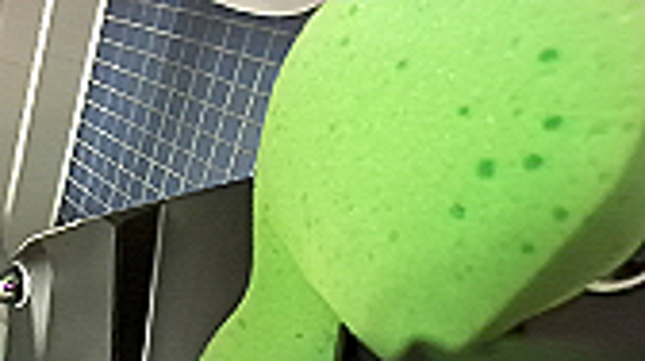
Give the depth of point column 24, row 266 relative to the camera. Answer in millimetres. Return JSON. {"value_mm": 390}
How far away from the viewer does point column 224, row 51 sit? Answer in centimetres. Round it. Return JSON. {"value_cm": 61}
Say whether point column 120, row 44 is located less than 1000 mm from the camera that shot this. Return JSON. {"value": true}
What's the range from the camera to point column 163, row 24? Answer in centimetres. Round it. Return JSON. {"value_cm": 69}
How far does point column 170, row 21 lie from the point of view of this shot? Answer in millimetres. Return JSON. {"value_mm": 676}
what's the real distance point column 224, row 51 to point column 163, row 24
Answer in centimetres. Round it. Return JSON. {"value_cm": 19}
